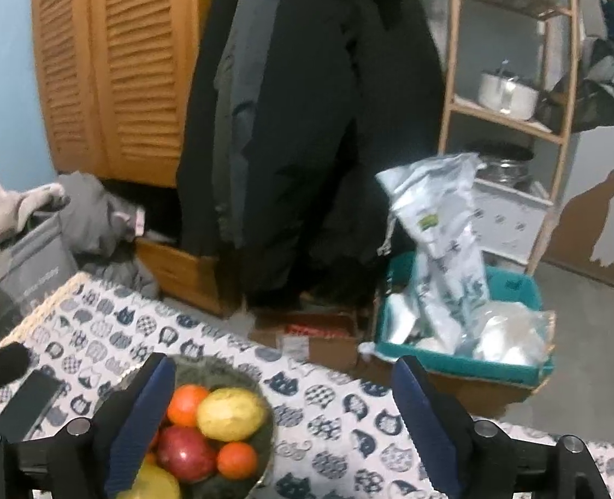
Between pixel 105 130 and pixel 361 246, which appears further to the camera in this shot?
pixel 105 130

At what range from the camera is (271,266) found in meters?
0.657

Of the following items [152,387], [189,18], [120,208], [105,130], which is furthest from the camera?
[120,208]

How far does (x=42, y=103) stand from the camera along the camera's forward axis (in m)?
0.851

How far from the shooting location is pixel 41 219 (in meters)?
0.602

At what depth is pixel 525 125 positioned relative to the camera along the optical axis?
1.935 ft

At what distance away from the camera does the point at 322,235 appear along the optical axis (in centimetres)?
70.5

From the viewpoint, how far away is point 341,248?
27.26 inches

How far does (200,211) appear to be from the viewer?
2.288ft

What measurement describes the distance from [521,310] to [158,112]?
883mm

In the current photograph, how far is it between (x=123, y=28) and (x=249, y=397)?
0.862m

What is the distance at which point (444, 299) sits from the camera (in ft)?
1.898

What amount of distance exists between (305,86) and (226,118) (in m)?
0.159

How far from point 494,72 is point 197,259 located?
2.995 ft

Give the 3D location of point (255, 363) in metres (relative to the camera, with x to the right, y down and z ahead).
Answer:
(-0.072, 0.160, 0.454)

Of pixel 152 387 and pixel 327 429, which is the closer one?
pixel 152 387

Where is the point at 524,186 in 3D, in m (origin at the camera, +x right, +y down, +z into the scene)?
(0.550, -0.167, 0.713)

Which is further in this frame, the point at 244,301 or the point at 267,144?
the point at 244,301

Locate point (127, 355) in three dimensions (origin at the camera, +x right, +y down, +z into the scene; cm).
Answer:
(-28.4, 16.6, 46.2)

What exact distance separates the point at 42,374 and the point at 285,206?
20.30 inches

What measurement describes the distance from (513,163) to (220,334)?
2.509 ft

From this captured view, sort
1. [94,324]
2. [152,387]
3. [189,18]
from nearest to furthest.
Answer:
[152,387] → [94,324] → [189,18]

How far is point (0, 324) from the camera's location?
0.445 meters
